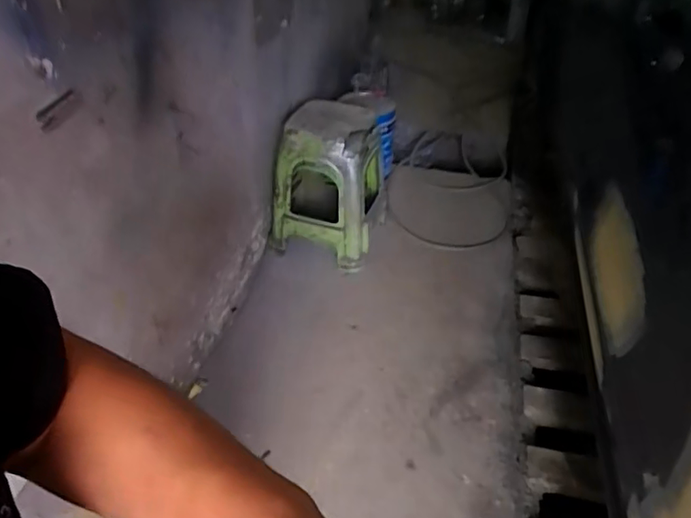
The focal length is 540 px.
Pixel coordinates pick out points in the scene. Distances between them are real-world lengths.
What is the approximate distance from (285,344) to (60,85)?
1.020 m

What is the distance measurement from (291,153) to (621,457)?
1266 mm

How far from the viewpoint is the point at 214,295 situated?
162.3 centimetres

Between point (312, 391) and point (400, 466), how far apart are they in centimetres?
33.4

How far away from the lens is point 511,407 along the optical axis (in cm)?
154.2

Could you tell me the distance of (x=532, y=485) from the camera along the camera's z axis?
4.590ft

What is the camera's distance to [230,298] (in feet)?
5.767

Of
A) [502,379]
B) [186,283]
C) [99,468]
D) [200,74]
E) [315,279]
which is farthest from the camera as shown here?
[315,279]

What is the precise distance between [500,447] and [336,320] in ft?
2.004

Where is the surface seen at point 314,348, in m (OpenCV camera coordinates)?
(-0.096, 0.277, 1.672)

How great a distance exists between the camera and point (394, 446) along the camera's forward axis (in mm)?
1474

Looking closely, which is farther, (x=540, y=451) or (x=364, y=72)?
(x=364, y=72)

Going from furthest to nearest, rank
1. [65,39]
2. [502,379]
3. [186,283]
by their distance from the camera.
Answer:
[502,379]
[186,283]
[65,39]

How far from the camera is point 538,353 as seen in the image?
5.676 ft

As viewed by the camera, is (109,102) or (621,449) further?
(621,449)

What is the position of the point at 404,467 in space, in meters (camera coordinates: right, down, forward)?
(0.157, 0.555, 1.439)

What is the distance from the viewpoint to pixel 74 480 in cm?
33.3

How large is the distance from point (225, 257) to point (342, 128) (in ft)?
1.767

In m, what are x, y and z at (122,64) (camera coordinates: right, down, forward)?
(-0.413, -0.361, 1.002)

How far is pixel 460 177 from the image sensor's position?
230.5 centimetres

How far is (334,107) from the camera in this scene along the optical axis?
5.777 ft

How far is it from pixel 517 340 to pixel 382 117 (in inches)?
36.50

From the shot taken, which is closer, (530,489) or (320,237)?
(530,489)
